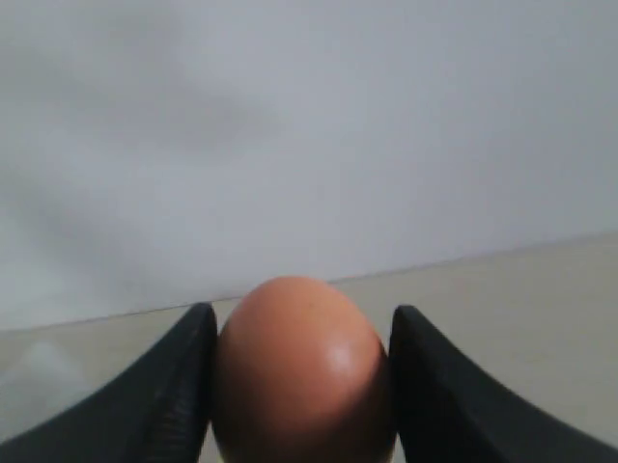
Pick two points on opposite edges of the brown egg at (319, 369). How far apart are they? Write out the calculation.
Actual size ≈ 3.6 cm
Edges: (215, 369), (387, 369)
Size in pixels = 387 − 215 = 172 px
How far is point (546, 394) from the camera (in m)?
0.34
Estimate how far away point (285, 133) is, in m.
0.40
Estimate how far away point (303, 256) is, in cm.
49.1
